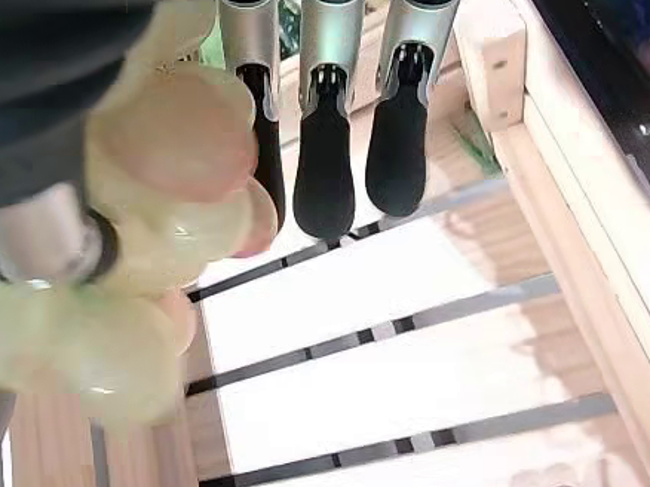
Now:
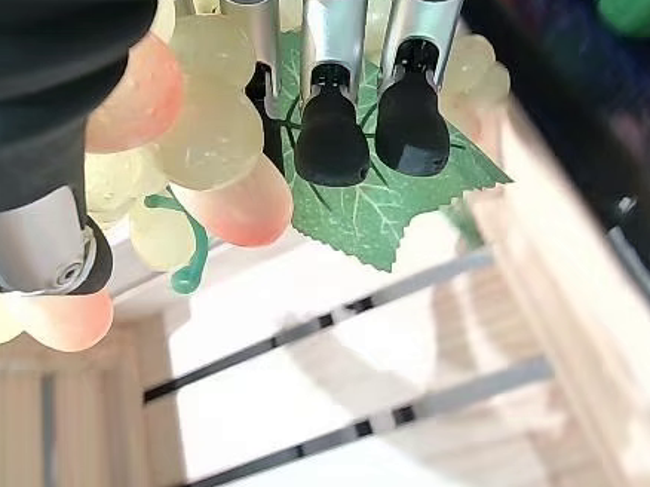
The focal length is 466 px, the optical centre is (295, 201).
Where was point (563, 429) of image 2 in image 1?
[563, 336]
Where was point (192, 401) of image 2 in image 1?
[212, 314]
